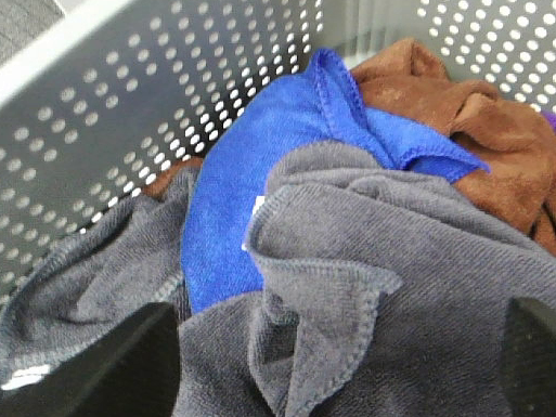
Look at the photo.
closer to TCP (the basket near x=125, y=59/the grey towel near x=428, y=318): the grey towel
